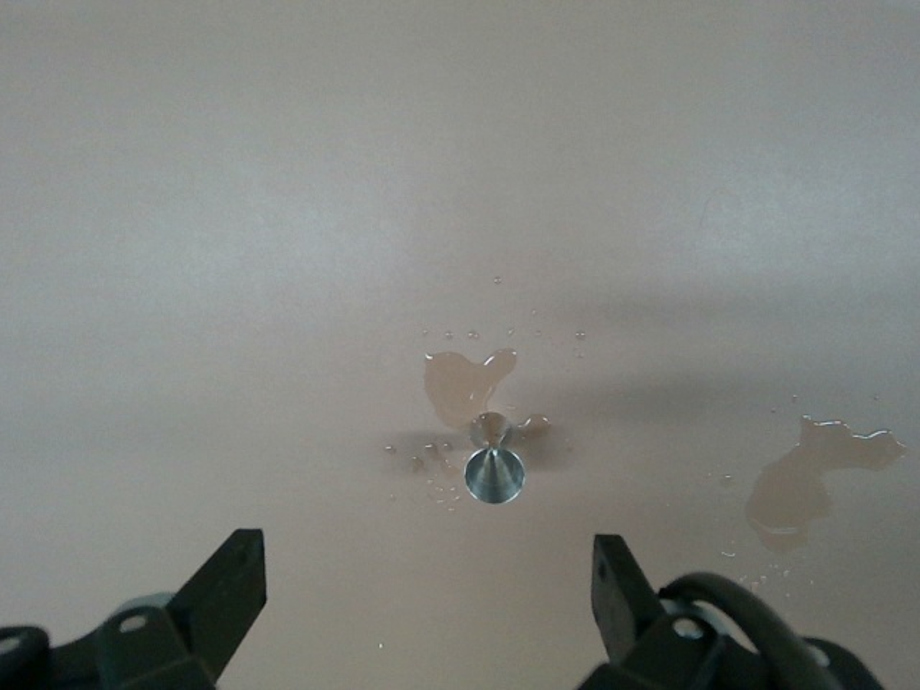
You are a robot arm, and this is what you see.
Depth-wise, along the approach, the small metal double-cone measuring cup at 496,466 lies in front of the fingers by 28 cm.
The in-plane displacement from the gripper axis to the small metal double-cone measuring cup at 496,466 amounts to 4 cm to the right and 5 cm down.
